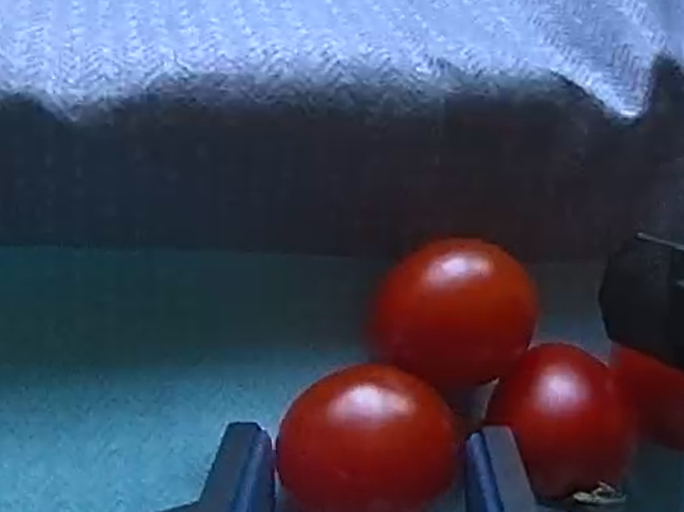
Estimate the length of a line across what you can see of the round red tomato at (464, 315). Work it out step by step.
Real size ≈ 2.6 cm
Edges: (386, 276), (526, 347)
Size in the image = √((526 - 386)² + (347 - 276)²) = 157 px
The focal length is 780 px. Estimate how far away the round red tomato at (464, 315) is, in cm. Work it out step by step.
Distance = focal length × real size / size in the image = 780 × 2.6 / 157 = 12.9 cm
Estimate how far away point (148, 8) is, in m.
0.129
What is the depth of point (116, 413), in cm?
12.0
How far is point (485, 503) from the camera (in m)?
0.100
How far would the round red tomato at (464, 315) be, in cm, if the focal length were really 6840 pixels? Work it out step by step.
Distance = focal length × real size / size in the image = 6840 × 2.6 / 157 = 113.3 cm
